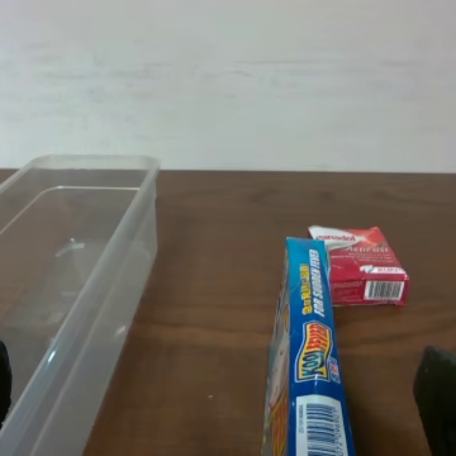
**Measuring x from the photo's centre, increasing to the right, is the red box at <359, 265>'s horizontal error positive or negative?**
positive

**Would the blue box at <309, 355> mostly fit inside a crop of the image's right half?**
yes

